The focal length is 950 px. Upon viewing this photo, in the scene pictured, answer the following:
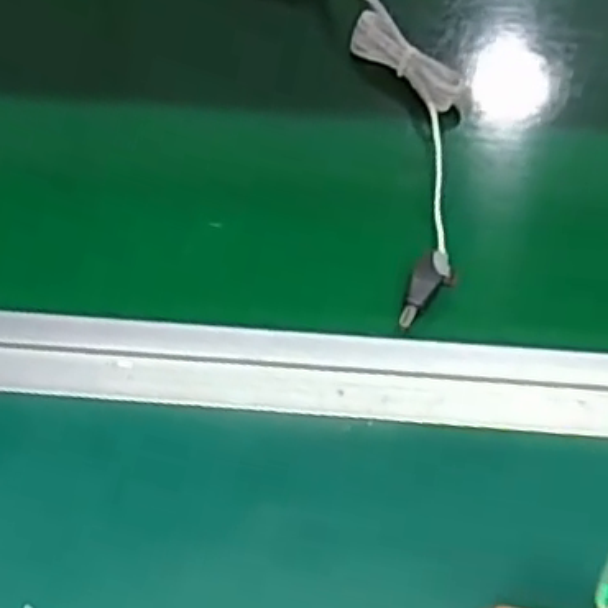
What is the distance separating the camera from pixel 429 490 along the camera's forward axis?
0.370 meters

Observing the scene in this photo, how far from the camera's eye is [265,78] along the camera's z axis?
27.68 inches

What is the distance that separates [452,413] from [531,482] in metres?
0.043

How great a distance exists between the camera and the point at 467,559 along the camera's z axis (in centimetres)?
36.4

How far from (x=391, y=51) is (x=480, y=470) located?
0.823ft

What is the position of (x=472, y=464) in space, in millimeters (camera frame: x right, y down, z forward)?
(66, 63, 373)

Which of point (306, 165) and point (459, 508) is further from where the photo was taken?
point (306, 165)

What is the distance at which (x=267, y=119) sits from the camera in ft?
2.366

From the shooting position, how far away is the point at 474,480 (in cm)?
37.1

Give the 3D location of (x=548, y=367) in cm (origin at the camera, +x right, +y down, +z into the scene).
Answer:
(10.4, 2.7, 40.3)

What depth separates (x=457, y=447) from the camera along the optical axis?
0.374m

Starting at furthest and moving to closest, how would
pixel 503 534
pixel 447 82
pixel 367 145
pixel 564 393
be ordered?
pixel 367 145, pixel 447 82, pixel 564 393, pixel 503 534

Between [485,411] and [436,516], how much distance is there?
5.2 cm

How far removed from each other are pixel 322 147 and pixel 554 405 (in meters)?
0.369

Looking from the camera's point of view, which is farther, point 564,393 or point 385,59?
point 385,59

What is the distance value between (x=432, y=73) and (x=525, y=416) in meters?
0.206

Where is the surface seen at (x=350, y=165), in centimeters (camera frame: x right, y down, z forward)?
(3.6, -10.5, 71.8)

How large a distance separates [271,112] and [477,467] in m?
0.411

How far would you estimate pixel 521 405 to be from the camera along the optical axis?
1.311ft

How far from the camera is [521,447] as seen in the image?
1.231 ft

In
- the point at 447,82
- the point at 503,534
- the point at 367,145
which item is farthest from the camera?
the point at 367,145

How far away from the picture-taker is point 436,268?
1.422 feet

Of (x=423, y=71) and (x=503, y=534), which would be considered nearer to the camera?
(x=503, y=534)
